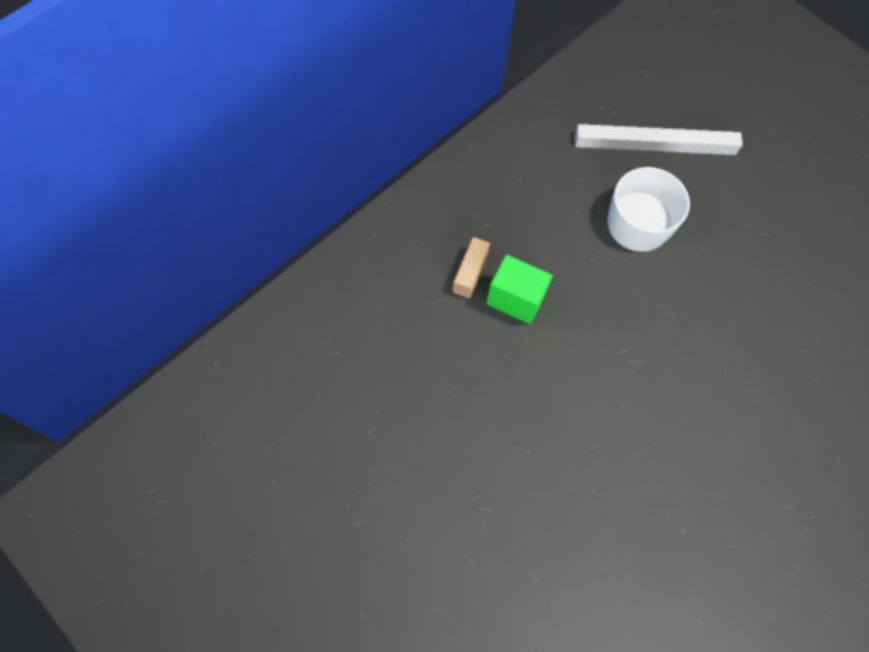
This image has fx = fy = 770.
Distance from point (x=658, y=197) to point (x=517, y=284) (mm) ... 223 mm
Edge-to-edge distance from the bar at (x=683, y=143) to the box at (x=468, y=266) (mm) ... 182 mm
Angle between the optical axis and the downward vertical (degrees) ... 22 degrees
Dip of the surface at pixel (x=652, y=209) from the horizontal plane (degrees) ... 0 degrees
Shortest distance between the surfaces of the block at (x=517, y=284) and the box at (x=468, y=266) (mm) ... 19 mm
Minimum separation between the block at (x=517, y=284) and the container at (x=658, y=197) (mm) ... 107 mm
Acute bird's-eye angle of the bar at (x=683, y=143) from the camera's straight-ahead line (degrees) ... 89 degrees
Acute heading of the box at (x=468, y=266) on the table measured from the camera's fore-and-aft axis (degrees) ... 18 degrees
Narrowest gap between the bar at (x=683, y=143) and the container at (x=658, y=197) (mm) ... 62 mm
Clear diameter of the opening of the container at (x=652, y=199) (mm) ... 78 mm
